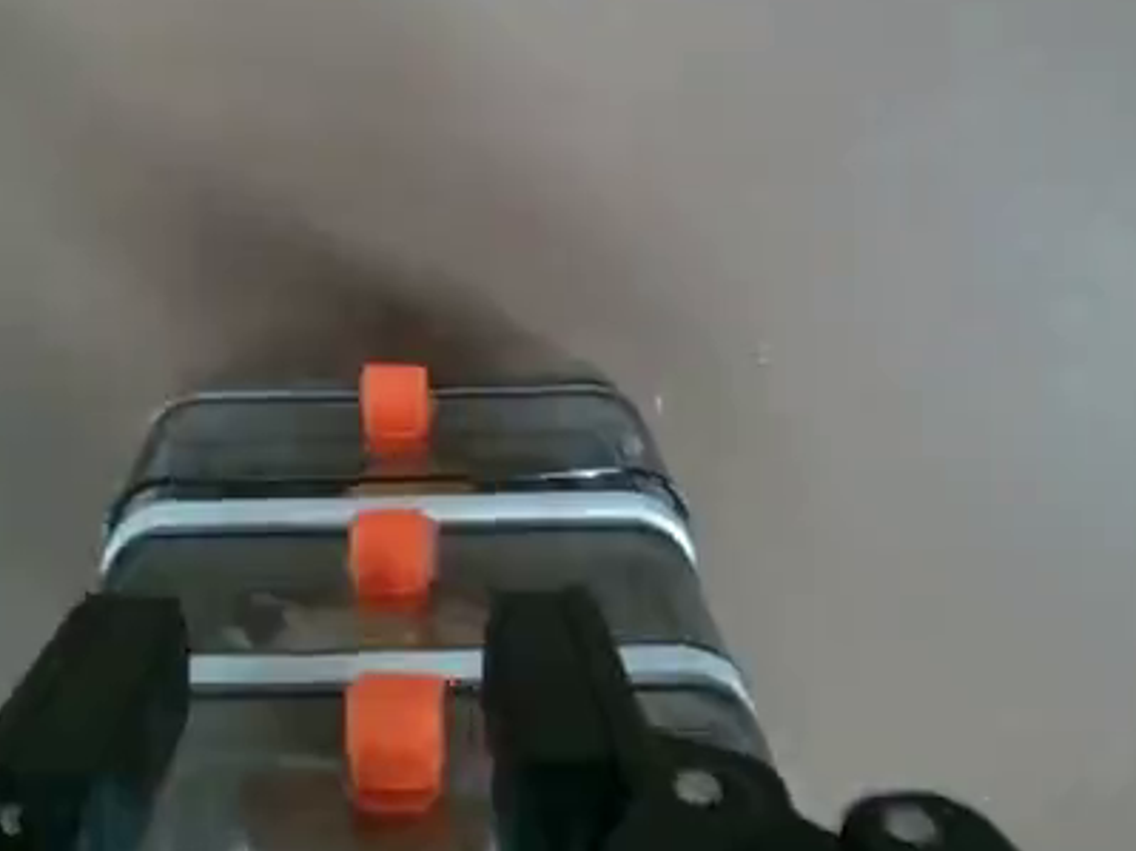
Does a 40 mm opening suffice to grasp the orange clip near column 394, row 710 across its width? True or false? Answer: True
